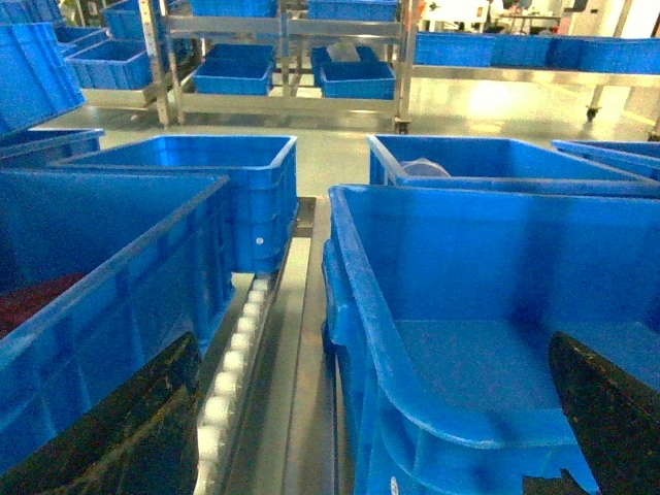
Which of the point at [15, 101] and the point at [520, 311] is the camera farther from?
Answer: the point at [15, 101]
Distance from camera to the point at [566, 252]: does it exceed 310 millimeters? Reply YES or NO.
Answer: YES
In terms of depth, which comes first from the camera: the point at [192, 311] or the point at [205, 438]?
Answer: the point at [205, 438]
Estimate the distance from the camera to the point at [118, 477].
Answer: 67 millimeters
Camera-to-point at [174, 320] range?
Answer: 393 millimeters
